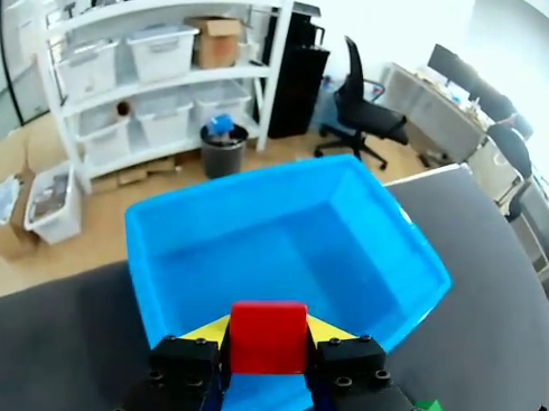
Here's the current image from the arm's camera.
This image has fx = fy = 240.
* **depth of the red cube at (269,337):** 9.2 cm
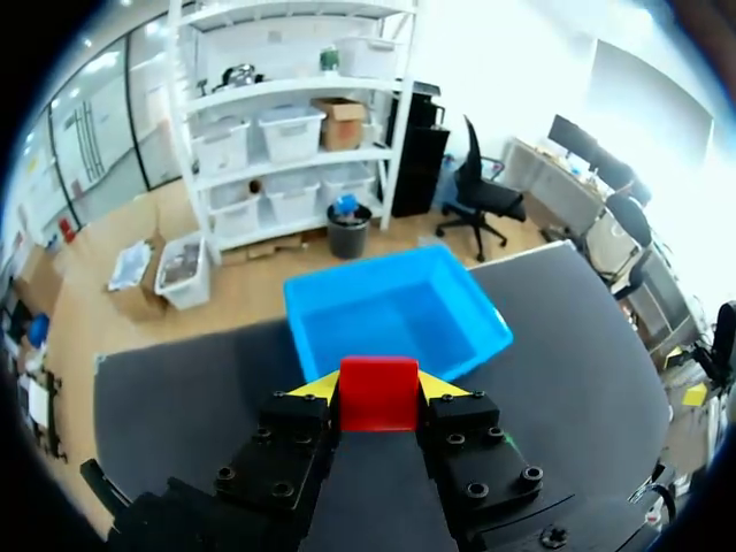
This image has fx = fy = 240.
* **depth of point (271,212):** 128.3 cm
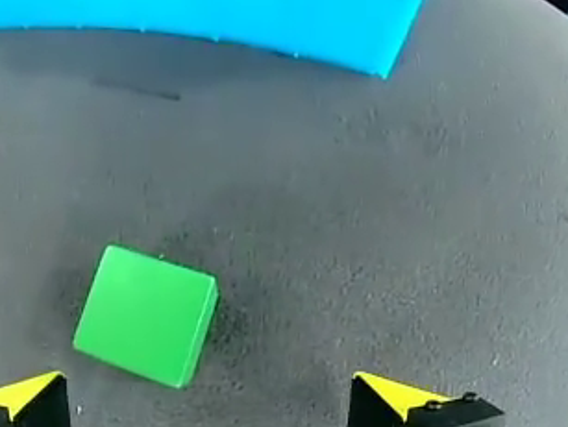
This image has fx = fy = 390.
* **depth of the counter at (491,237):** 13.3 cm
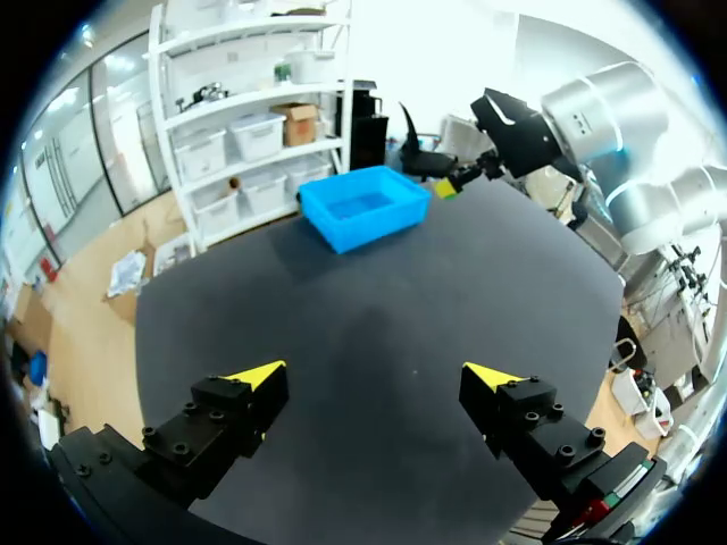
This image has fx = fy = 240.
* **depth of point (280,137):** 113.1 cm
